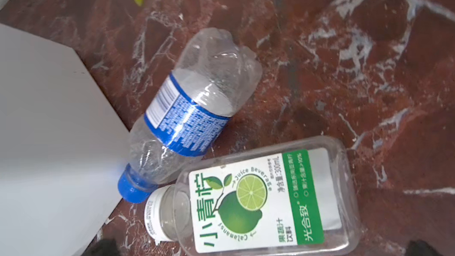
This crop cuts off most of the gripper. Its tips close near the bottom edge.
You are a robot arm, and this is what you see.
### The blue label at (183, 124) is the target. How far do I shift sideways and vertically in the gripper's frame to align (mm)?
52 to the left and 31 down

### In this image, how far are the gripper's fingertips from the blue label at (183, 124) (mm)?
133

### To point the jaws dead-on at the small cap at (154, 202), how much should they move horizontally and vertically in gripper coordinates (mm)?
77 to the left and 88 down

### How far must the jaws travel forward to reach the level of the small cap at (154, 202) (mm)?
103

